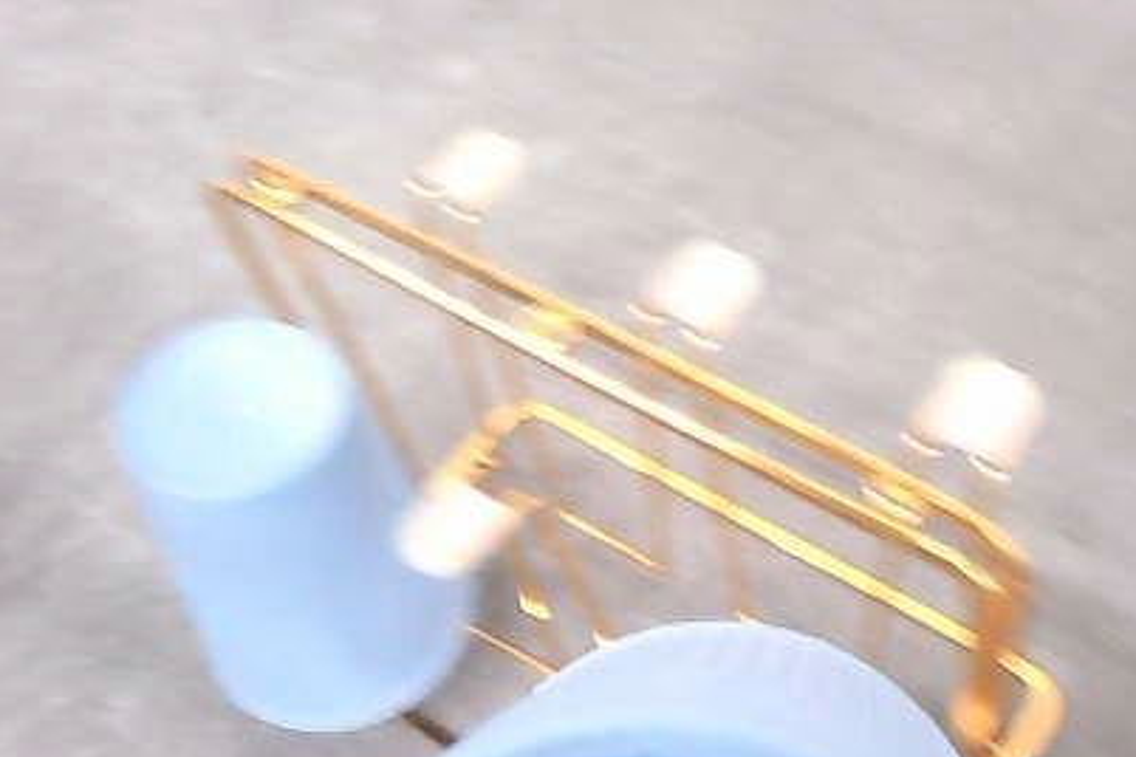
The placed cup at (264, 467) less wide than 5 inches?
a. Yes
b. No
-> a
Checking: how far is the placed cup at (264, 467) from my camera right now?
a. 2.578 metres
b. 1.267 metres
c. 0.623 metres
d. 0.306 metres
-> d
